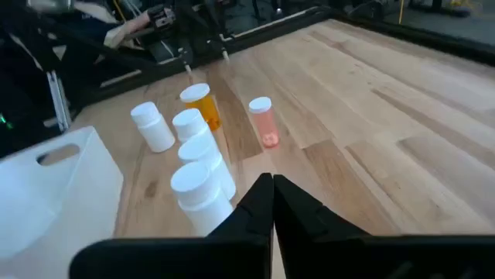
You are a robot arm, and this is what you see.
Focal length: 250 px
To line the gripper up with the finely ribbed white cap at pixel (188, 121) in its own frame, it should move 8.4 centimeters left and 2.6 centimeters down.
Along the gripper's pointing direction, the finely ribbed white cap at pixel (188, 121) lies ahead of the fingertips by 18.4 centimeters.
